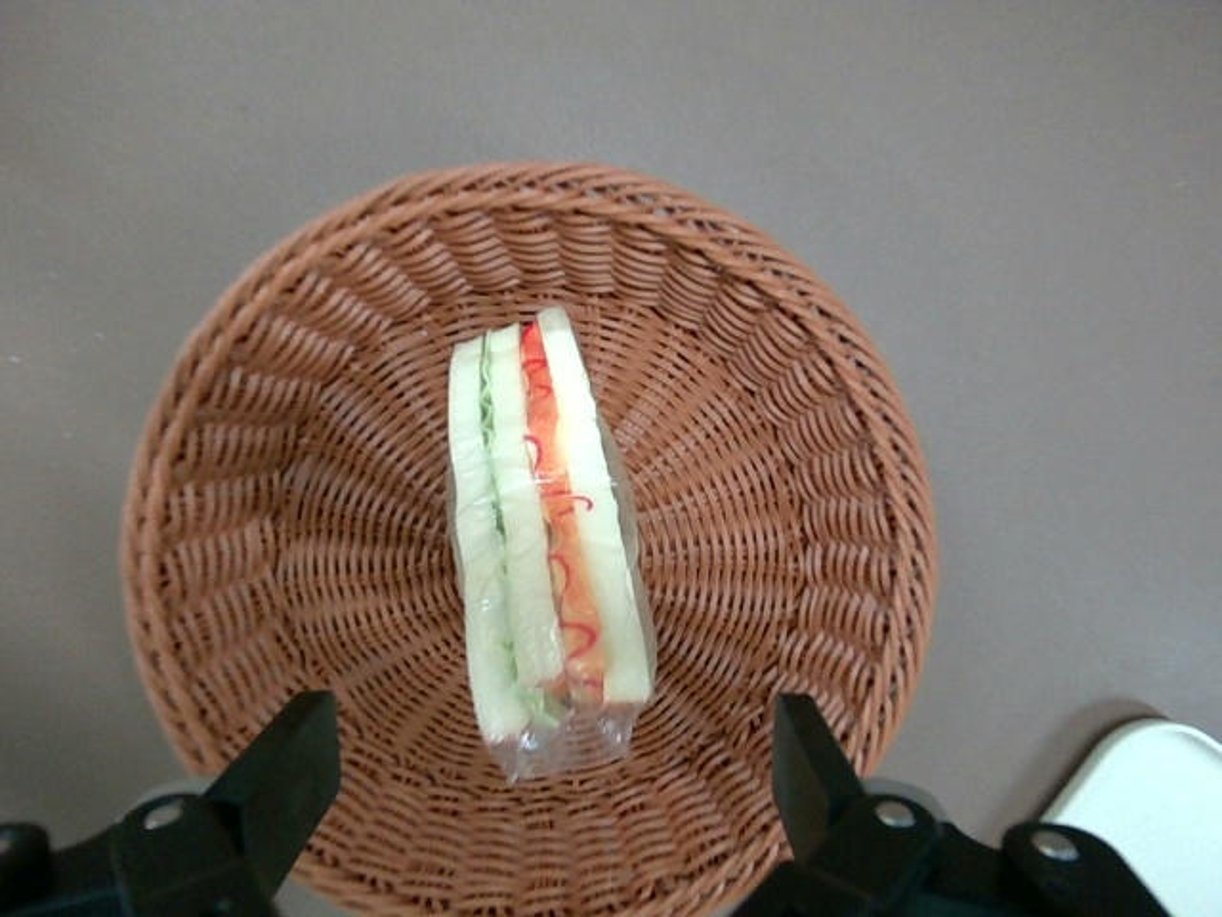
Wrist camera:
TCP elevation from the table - 15.9cm.
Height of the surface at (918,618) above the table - 5.7cm.
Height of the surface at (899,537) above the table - 5.7cm.
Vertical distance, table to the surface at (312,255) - 5.5cm.
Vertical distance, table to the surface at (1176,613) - 0.0cm.
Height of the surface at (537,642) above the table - 12.2cm.
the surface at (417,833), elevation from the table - 2.8cm.
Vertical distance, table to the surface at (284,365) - 3.2cm.
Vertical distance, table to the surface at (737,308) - 3.9cm.
